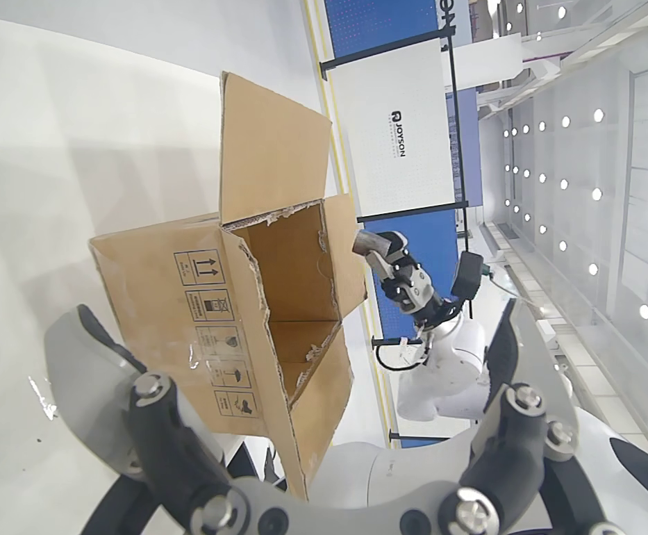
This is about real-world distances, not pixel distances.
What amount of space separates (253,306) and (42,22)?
116.2cm

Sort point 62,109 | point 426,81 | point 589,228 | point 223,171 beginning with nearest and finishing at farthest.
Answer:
1. point 223,171
2. point 62,109
3. point 426,81
4. point 589,228

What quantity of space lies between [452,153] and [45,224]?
10.306 feet

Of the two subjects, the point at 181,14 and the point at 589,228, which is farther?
the point at 589,228

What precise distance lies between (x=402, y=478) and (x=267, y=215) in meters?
0.517

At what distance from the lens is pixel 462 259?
0.447m

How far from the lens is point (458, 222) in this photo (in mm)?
3164

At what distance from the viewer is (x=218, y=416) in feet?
1.189

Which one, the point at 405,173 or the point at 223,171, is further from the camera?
the point at 405,173

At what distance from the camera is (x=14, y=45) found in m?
0.299

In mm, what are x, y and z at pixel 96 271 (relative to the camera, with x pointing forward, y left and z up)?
(356, 238, -4)

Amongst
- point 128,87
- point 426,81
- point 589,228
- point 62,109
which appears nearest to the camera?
point 62,109

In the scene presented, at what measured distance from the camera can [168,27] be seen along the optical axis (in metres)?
1.363

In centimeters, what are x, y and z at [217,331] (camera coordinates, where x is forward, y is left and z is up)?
(33.1, 10.5, -6.3)

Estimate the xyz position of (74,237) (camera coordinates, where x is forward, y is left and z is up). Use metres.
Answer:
(0.340, 0.248, 0.030)

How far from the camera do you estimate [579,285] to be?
5957 millimetres

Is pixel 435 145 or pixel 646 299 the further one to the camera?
pixel 646 299

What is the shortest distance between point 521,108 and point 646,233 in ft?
12.454

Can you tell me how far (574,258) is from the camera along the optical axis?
19.796 ft

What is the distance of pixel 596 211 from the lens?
17.604ft

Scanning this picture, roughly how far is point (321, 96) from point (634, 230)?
5.146 metres

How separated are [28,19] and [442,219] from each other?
9.767 feet

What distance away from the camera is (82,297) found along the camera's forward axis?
33.8 centimetres
